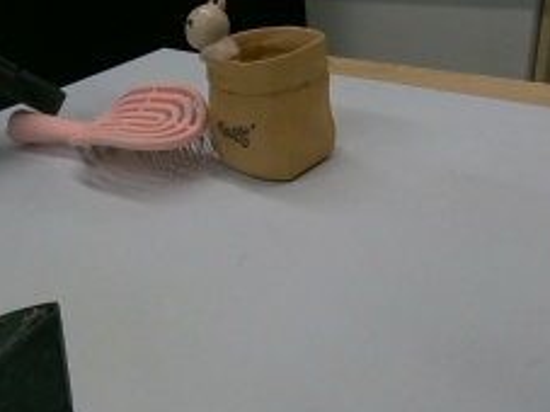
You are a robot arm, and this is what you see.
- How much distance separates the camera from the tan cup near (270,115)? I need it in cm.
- Approximately 31.2 centimetres
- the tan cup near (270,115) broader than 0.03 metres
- Yes
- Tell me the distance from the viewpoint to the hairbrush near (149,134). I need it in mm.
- Approximately 359 millimetres
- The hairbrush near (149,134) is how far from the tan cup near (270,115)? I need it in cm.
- Approximately 9.6 centimetres
